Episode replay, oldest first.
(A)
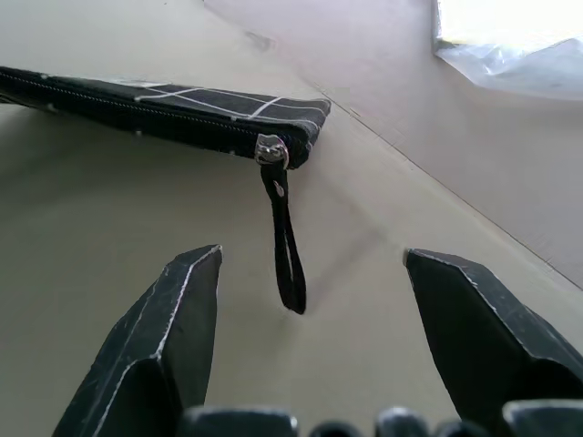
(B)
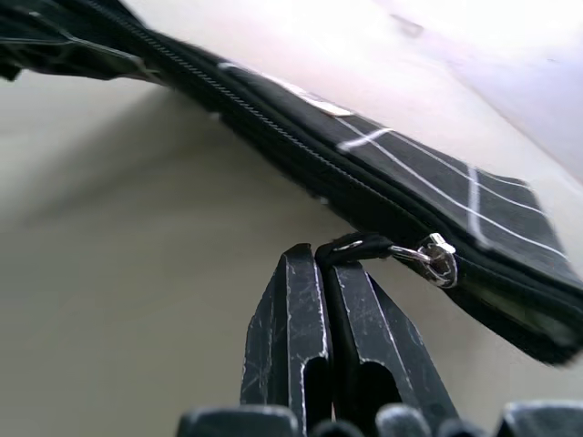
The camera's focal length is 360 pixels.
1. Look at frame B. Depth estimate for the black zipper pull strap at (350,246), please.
8.3 cm
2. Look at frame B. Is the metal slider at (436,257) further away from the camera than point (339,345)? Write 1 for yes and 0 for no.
1
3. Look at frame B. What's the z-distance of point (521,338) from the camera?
8.9 cm
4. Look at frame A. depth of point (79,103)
13.2 cm
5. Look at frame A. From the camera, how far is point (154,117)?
12.6 cm
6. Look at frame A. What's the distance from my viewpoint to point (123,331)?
6.1 cm
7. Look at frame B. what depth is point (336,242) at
8.5 cm
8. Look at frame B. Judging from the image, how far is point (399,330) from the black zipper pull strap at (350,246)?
2.4 cm
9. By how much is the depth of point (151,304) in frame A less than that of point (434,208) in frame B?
2.6 cm
